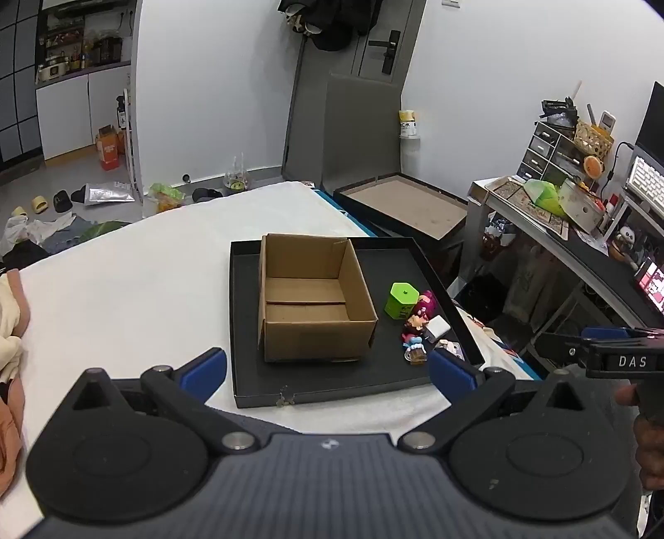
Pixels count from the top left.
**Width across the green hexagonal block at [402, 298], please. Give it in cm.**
5.0 cm

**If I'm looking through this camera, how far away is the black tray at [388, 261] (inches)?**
26.9 in

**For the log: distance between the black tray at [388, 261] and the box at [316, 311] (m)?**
0.238 m

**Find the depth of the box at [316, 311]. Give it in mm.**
529 mm

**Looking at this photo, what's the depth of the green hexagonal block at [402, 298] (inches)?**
21.0 in

